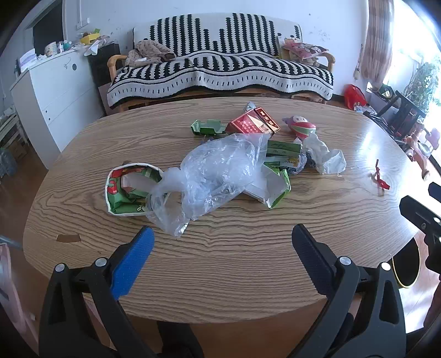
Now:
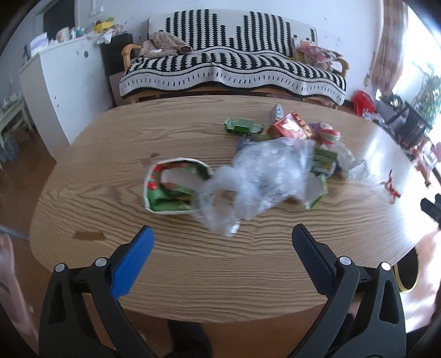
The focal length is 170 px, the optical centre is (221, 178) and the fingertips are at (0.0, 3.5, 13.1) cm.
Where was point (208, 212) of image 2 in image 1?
[161, 213]
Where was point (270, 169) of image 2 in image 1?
[215, 168]
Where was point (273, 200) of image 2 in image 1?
[218, 200]
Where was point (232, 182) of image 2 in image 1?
[178, 183]
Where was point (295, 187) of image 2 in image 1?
[245, 184]
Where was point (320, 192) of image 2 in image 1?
[283, 189]
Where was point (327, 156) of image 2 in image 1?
[290, 149]
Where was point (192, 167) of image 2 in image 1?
[146, 171]
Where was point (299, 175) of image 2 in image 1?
[249, 172]
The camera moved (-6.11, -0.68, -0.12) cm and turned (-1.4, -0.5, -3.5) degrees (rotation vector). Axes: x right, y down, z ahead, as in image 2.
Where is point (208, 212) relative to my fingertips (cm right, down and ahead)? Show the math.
In image 1: (161, 213)
Lens distortion: too large to triangulate
Estimated depth ≈ 19.3 cm
Right of the camera = (x - centre x) * depth / focal length = (208 - 221) * 19.3 / 170 = -1.5 cm
Down from the camera = (y - centre y) * depth / focal length = (212 - 178) * 19.3 / 170 = 3.9 cm
Offset = (right, down, depth) - fingertips = (-1.5, 3.9, 19.3) - (0.0, 3.5, 13.1) = (-1.5, 0.4, 6.2) cm
Is that point where the fingertips would close? no
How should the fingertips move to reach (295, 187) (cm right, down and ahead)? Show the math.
In image 1: (245, 184)
Lens distortion: too large to triangulate
Estimated depth ≈ 21.7 cm
Right of the camera ≈ 10.2 cm
Down from the camera ≈ 1.2 cm
Offset = (right, down, depth) - fingertips = (10.2, 1.2, 21.7) - (0.0, 3.5, 13.1) = (10.2, -2.3, 8.6) cm
Is that point where the fingertips would close? no
